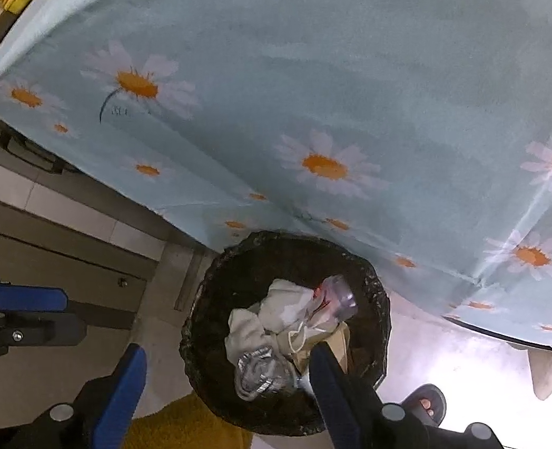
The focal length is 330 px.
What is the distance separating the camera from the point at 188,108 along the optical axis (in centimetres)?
14.4

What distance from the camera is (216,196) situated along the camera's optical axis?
30.8cm

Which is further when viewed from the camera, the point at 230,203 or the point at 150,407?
the point at 150,407

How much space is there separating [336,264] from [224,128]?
0.873 feet

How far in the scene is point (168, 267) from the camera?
1.065m

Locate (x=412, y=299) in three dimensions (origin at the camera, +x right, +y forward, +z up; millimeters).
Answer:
(181, 390, -91)

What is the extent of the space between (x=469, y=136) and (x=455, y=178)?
1.19 inches

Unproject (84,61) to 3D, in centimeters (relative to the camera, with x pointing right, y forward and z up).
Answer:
(-8.1, 11.4, 7.7)

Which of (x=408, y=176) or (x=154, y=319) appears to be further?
(x=154, y=319)

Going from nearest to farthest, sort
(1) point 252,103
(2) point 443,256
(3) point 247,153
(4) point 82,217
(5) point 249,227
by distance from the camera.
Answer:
(1) point 252,103, (3) point 247,153, (2) point 443,256, (5) point 249,227, (4) point 82,217

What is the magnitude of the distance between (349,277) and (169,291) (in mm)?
810

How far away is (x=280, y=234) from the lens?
0.378m

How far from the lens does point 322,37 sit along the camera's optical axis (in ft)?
0.263

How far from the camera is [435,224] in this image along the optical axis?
0.169m

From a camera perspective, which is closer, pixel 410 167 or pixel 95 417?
pixel 95 417

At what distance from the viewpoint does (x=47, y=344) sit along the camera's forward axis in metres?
0.119

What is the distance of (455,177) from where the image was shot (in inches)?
4.70

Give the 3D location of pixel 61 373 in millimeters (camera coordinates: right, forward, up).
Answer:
(-664, 769, -456)

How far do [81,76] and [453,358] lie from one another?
2.932 ft

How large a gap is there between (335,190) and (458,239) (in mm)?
80

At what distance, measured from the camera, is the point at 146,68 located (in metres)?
0.116

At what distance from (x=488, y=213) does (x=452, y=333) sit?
0.745m

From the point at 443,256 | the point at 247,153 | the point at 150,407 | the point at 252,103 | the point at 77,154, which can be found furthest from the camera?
the point at 150,407
